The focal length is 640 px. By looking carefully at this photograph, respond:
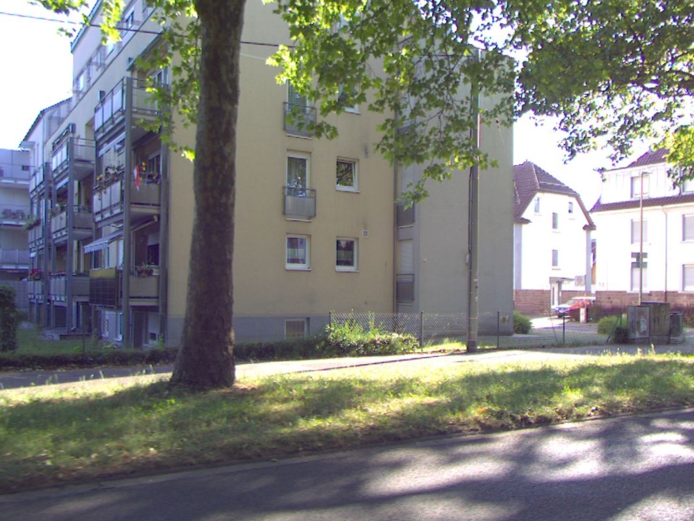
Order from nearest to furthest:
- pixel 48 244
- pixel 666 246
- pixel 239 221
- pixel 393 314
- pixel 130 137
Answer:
pixel 239 221 → pixel 130 137 → pixel 393 314 → pixel 48 244 → pixel 666 246

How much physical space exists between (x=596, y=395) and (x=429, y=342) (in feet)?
38.0

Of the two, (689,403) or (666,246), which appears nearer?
(689,403)

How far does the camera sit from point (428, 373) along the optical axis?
411 inches

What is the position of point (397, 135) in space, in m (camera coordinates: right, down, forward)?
(0.79, -1.92, 10.46)

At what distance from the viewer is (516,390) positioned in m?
8.65

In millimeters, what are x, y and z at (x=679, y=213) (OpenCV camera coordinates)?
(20692, -2780, 42179)

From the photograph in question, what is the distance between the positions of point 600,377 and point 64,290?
2203cm

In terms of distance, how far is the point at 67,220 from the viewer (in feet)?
84.8

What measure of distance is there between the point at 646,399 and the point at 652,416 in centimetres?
103

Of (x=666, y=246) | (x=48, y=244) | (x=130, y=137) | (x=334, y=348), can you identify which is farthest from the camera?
(x=666, y=246)

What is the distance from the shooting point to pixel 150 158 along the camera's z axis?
21.9m

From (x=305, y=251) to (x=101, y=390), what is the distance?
1451cm

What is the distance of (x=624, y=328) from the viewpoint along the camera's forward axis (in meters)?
23.0

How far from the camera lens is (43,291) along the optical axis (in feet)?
101

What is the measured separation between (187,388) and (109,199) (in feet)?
44.0

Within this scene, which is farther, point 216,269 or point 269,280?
point 269,280

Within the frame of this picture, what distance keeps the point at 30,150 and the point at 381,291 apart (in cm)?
3227

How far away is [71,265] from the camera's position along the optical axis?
3124 centimetres

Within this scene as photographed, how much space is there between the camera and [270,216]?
2122 cm

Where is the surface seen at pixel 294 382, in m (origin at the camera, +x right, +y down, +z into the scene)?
(-0.69, 1.53, 8.30)

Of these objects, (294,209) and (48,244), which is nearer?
(294,209)

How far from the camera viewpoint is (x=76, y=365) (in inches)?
491
